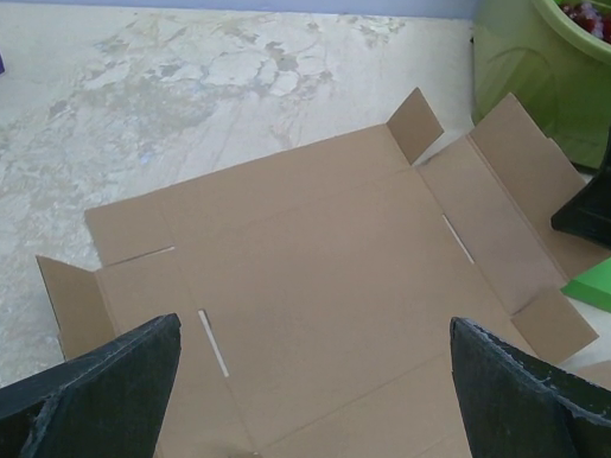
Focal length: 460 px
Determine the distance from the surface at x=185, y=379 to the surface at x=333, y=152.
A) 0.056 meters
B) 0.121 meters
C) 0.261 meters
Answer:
C) 0.261 meters
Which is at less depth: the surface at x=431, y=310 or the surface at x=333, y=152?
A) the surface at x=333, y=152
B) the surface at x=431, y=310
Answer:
B) the surface at x=431, y=310
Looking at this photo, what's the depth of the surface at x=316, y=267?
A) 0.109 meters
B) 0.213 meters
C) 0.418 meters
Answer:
C) 0.418 meters
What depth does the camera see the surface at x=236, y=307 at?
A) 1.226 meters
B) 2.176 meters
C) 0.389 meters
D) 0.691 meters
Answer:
C) 0.389 meters
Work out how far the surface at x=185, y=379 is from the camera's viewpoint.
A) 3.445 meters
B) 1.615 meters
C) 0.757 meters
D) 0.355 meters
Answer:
D) 0.355 meters
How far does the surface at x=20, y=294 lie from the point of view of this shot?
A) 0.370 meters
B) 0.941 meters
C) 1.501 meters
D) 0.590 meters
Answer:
A) 0.370 meters
